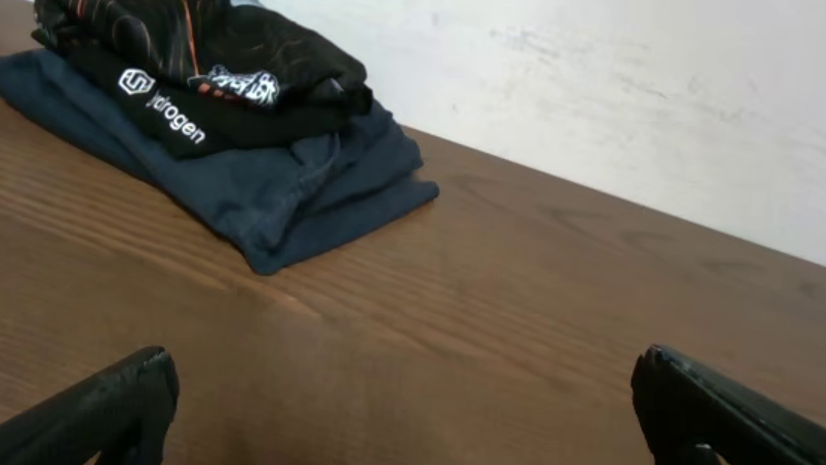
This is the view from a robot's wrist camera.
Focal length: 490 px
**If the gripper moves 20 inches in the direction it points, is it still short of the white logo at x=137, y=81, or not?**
no

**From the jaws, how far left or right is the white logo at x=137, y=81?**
left 7.6 inches

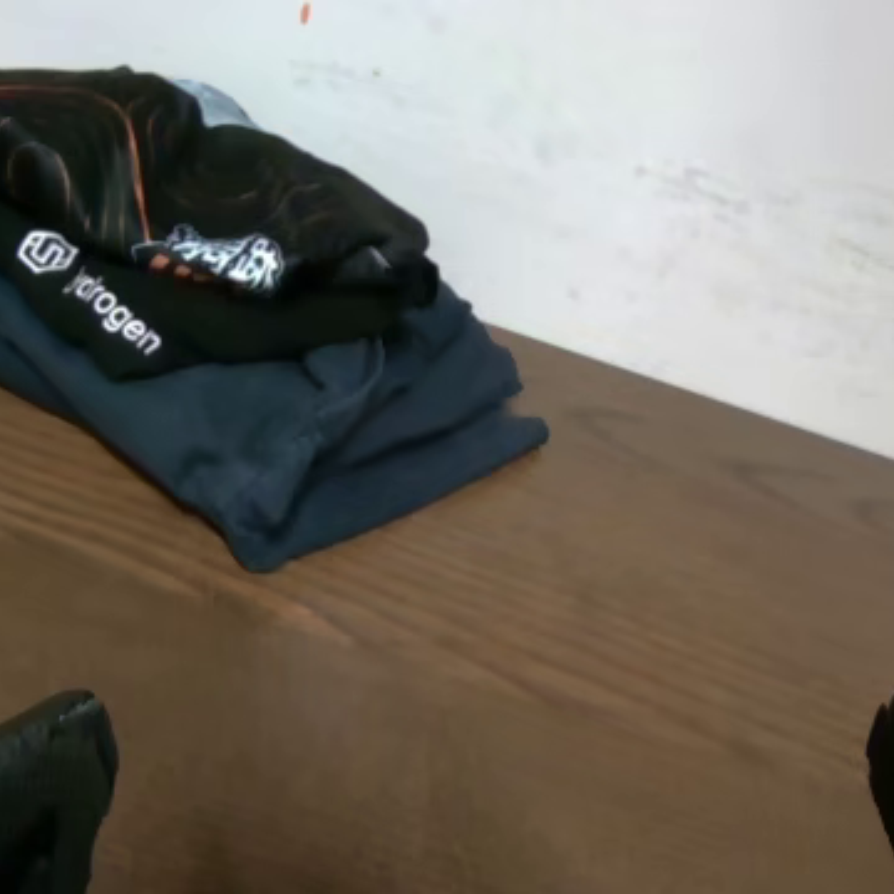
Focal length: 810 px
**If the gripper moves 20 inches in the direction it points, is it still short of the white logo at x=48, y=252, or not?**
no

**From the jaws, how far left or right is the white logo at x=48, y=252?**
left 7.6 inches

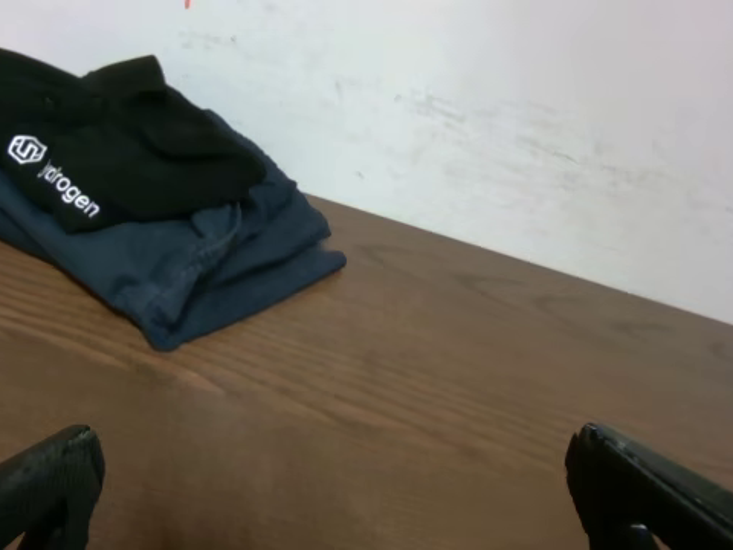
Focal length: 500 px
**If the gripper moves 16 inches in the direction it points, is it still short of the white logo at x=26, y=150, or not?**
no

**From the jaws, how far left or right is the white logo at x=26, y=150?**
left 8.4 inches

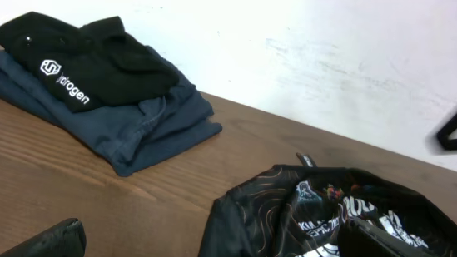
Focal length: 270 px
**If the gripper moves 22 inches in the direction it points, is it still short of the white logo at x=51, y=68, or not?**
no

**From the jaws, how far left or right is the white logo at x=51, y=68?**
left 8.1 inches

